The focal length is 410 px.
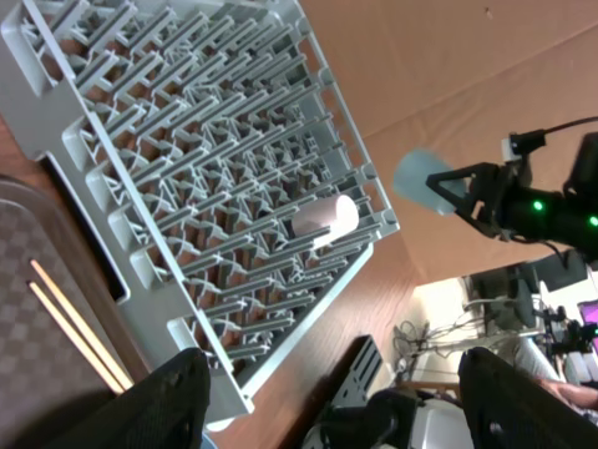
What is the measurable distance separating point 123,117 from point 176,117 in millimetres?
118

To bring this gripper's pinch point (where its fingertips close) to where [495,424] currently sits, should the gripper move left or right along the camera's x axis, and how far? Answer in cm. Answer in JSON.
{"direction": "right", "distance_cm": 3.1}

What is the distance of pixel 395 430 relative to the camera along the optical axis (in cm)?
48.2

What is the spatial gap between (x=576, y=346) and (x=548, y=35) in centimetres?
202.6

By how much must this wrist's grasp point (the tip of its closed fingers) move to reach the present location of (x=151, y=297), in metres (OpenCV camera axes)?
(-0.142, 0.033, 0.289)

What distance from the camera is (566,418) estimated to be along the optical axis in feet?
0.192

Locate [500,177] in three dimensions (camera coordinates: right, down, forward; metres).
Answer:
(0.234, -0.054, 0.449)

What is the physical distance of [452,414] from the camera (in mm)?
463

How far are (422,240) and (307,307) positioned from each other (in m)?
0.489

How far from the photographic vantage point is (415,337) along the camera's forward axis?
2.737 metres

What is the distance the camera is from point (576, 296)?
267.2cm

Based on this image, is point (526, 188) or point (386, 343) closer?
point (526, 188)

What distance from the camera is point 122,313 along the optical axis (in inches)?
15.95

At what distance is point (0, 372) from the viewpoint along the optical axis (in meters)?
0.331

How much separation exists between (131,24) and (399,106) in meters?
0.575

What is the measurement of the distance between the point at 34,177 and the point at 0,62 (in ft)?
0.324

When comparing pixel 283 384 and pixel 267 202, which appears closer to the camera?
pixel 283 384

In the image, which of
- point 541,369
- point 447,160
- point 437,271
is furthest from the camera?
point 541,369

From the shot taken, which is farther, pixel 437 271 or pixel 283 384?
pixel 437 271

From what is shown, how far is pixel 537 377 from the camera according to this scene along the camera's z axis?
1707mm

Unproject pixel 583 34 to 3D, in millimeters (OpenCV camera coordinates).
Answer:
(519, -347, 686)

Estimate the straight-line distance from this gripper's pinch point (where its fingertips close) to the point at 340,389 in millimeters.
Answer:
552

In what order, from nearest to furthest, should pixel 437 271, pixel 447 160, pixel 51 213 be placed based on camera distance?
pixel 51 213, pixel 447 160, pixel 437 271

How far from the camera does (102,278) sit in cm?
40.2

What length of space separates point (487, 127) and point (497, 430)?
862mm

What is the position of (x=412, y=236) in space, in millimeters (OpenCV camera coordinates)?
(285, 30, 989)

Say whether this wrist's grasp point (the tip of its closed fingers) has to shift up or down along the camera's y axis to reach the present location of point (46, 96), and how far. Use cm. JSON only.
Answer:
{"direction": "up", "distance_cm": 14.1}
